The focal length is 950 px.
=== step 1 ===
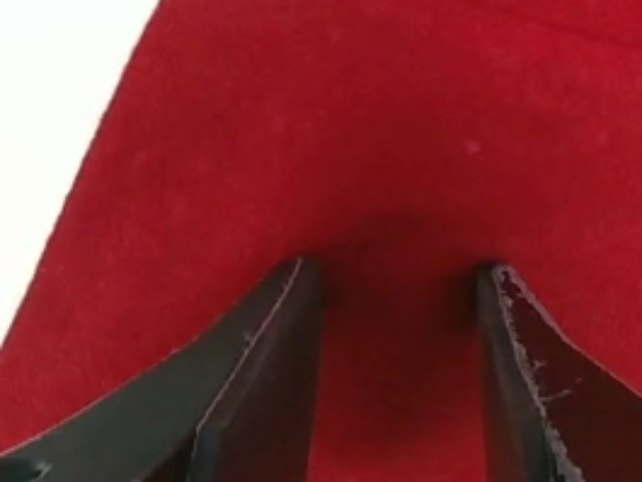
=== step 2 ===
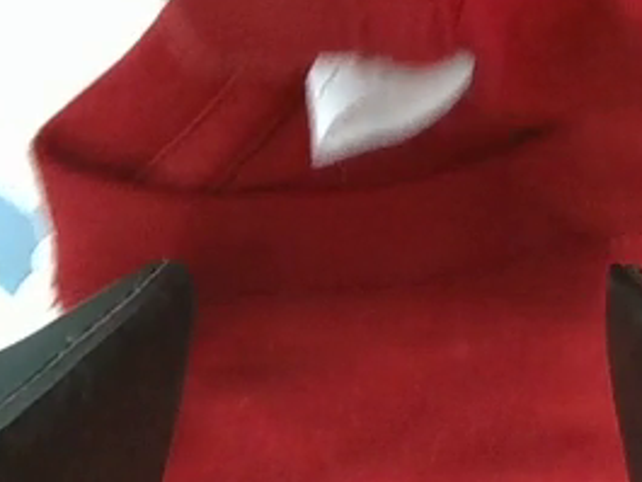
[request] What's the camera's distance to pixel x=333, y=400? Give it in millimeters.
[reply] About 174 mm
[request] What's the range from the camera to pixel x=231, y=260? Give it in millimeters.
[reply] About 162 mm
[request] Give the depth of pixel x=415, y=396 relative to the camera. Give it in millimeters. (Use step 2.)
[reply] About 172 mm
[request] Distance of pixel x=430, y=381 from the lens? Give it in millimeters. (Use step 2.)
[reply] About 171 mm
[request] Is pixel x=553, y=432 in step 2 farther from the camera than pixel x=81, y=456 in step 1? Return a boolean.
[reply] True
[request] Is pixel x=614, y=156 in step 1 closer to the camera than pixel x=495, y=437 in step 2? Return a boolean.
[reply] True
